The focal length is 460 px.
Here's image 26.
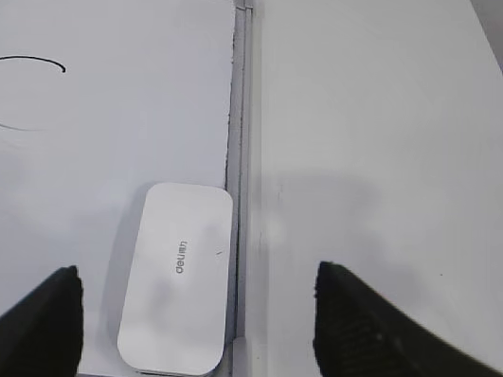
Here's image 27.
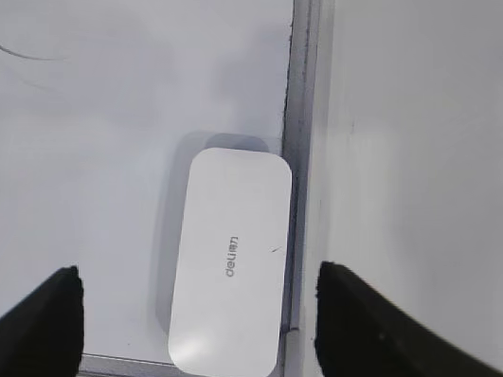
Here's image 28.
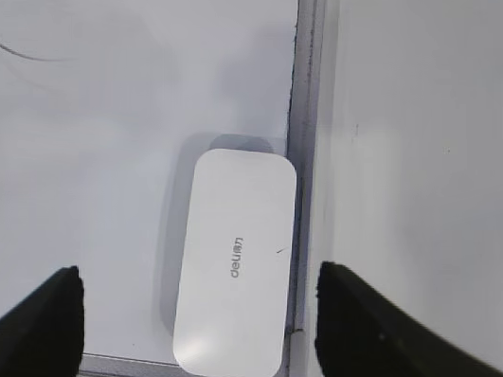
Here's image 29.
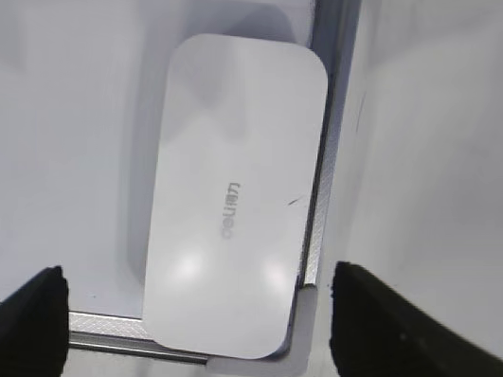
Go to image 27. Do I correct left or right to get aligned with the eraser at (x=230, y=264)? Right.
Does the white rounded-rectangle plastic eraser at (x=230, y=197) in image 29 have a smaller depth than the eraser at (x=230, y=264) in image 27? Yes.
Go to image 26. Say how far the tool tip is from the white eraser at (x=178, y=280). 16.4 cm.
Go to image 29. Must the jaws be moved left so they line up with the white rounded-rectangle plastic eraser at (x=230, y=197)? No.
